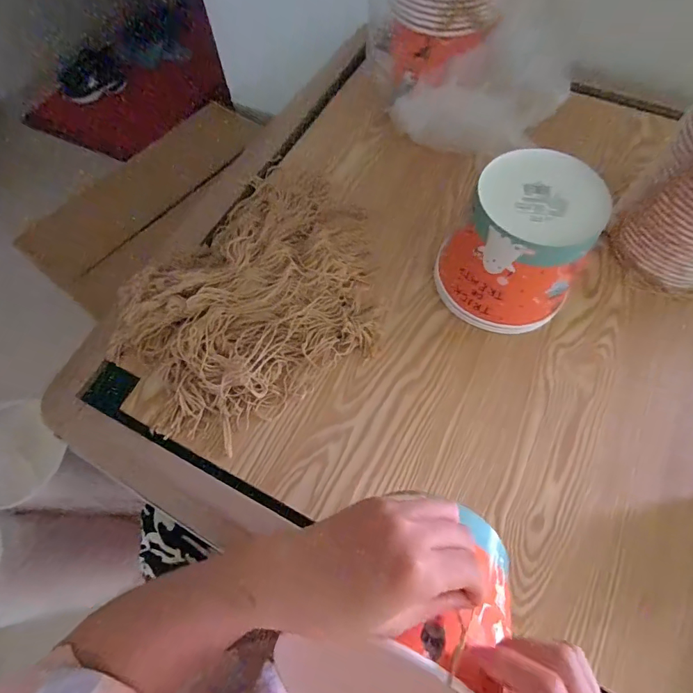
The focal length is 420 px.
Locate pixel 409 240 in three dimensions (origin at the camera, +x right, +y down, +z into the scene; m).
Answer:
(0.089, -0.151, 0.590)

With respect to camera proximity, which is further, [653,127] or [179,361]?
[653,127]

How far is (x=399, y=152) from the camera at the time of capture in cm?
65.6

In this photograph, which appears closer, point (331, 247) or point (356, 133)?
point (331, 247)

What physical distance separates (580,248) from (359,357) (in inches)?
10.29

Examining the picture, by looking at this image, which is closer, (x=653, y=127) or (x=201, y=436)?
(x=201, y=436)

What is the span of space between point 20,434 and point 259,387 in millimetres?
426

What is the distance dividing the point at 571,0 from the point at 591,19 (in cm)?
4.5

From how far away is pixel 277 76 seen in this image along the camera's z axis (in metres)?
0.71

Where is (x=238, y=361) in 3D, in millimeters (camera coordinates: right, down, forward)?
(-119, 16, 457)

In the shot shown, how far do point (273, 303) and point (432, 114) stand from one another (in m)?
0.41

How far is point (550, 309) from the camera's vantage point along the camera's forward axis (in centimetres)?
48.0

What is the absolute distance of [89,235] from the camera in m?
0.61

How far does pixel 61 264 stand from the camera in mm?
586

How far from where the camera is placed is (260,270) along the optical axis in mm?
492

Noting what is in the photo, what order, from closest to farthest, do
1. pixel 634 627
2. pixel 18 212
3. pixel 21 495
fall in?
pixel 634 627 → pixel 18 212 → pixel 21 495

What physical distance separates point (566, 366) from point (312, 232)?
0.36 metres

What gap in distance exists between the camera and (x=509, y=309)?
48.0cm

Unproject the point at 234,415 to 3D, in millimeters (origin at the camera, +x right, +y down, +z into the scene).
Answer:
(-128, 79, 473)

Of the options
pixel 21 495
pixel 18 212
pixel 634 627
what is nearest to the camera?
pixel 634 627

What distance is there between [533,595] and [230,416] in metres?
0.36

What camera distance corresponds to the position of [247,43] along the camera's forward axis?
65.2cm

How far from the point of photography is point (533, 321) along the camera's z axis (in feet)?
1.62
